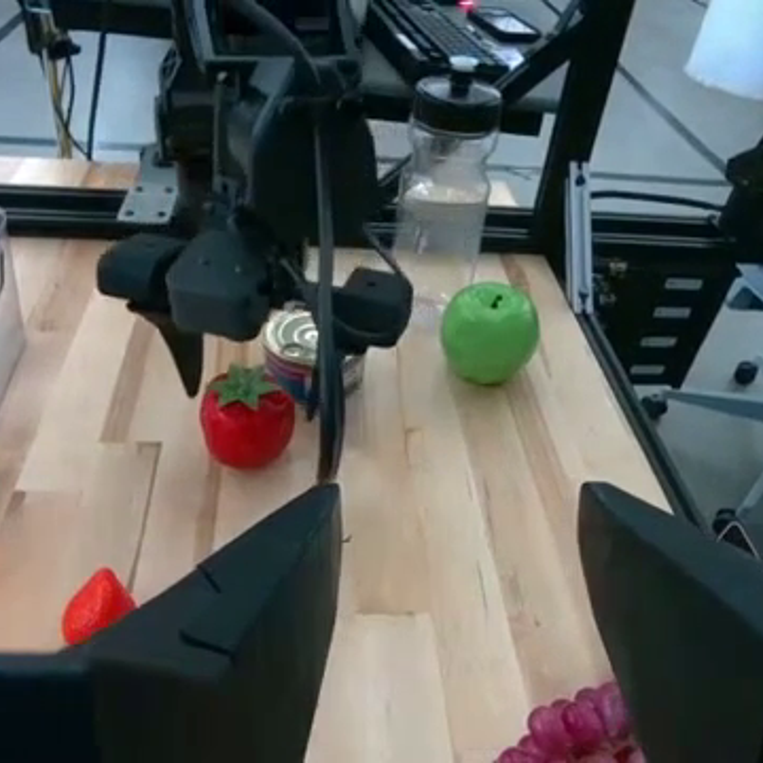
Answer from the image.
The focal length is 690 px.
Which edge of the can at pixel column 291, row 329, right or left as the camera sees it, should a person grab to hold it at the end farthest from the gripper? Answer: Left
Which side of the image, right or left, is farther from the tomato at pixel column 249, row 410? Answer: Right
If a perception system reported the can at pixel column 291, row 329's side relative to the gripper in the camera view without error, which side would it report, left or right? Answer: Left
